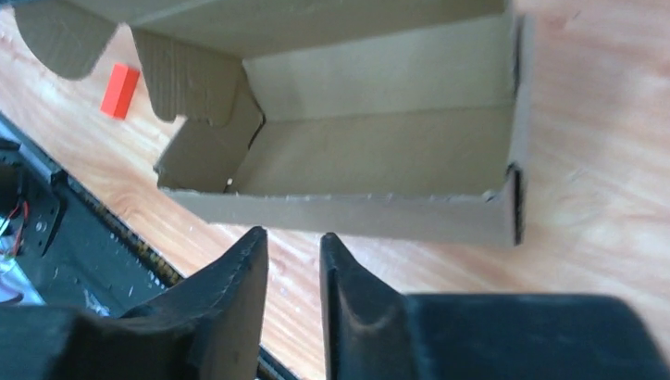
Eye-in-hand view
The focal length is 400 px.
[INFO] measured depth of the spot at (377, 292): 8.6 cm.
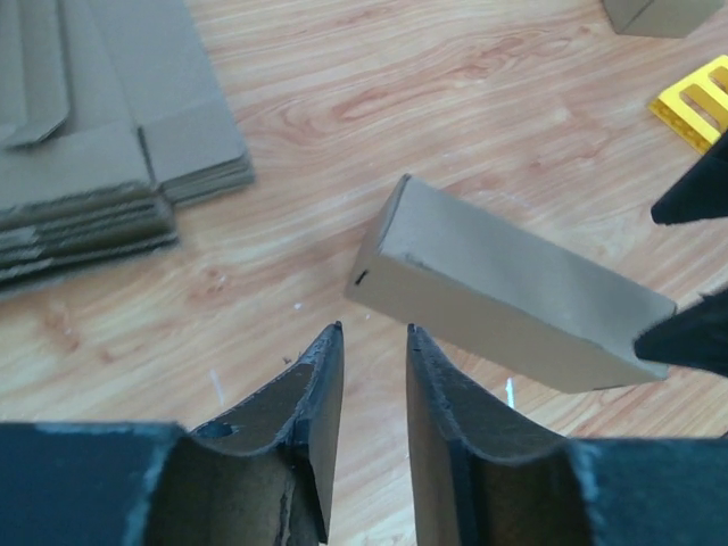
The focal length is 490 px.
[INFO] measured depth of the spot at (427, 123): 39.9 cm.
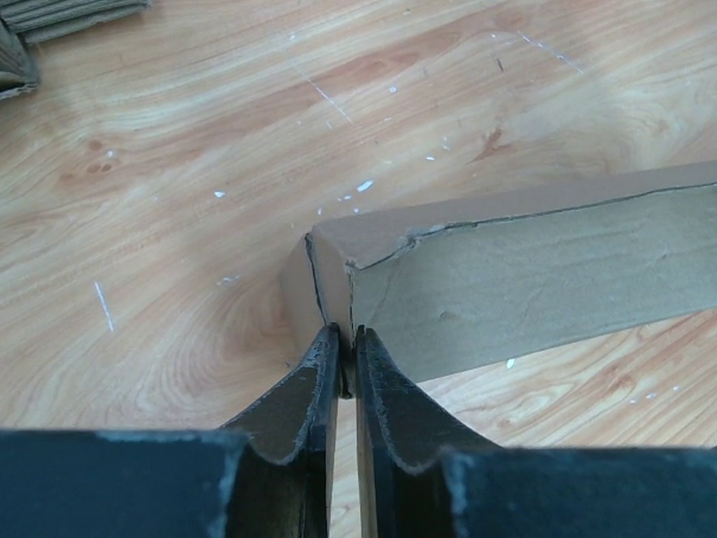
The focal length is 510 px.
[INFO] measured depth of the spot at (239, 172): 24.2 cm.
